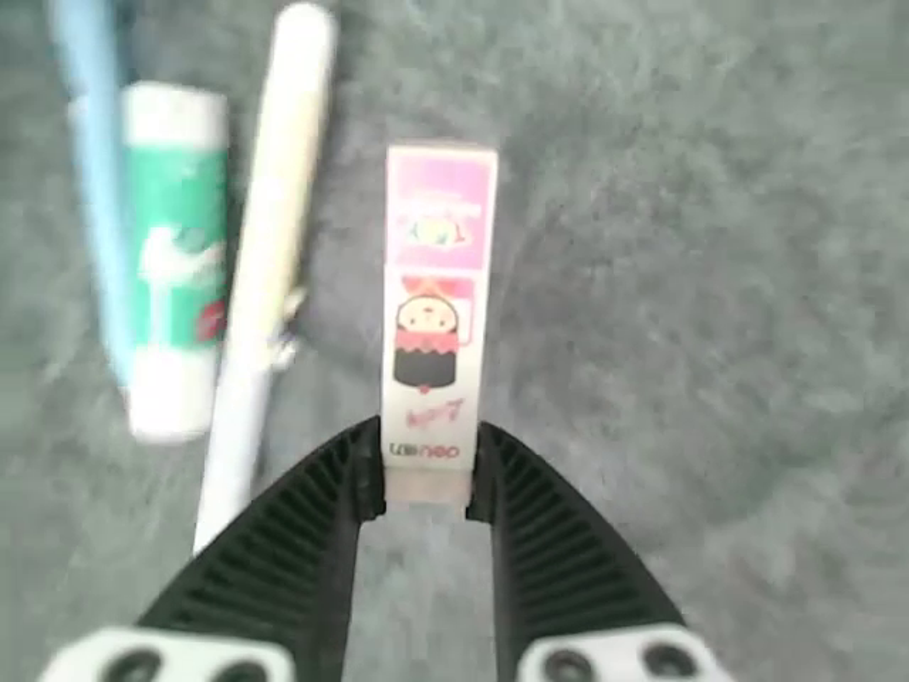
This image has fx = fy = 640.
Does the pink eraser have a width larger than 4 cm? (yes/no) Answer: no
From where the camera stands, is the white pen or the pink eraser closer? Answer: the pink eraser
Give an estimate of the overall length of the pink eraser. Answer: roughly 6.8 cm
